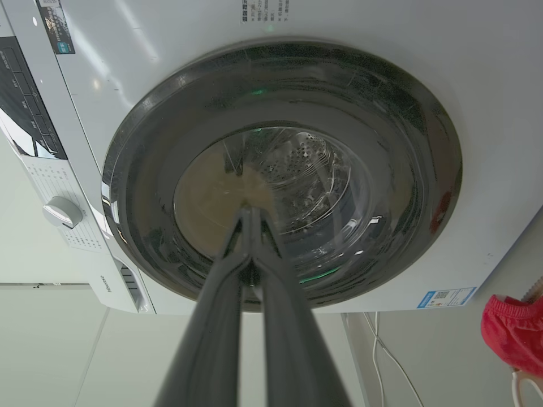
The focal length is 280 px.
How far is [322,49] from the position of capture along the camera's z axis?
283 millimetres

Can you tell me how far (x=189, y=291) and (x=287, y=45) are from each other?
1.392 feet

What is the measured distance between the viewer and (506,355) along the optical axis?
418 millimetres

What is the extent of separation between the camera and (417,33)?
310mm

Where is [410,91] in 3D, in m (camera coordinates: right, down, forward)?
(0.148, -0.121, 0.310)

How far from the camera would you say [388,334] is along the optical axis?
1.091m

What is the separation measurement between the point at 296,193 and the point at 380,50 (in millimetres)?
234

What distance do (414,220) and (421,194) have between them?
5.0 centimetres

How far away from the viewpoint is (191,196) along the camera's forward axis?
42.0 cm

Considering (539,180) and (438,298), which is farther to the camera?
(438,298)

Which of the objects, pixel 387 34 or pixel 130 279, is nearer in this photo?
pixel 387 34

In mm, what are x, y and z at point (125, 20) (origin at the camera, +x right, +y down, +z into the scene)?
(-149, -188, 269)

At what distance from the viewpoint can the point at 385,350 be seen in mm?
1117

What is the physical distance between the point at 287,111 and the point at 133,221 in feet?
0.872

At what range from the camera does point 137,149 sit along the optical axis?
1.055 ft

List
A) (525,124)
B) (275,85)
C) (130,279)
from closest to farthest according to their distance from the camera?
(275,85) → (525,124) → (130,279)

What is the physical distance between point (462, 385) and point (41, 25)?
42.06 inches

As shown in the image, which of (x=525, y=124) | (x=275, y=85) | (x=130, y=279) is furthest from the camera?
(x=130, y=279)

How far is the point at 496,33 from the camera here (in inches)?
12.66

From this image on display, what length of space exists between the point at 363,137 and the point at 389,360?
41.70 inches

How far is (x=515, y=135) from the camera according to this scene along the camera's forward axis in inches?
16.04

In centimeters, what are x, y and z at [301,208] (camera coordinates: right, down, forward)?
(5.0, 0.9, 49.7)

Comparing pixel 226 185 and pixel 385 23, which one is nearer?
pixel 385 23
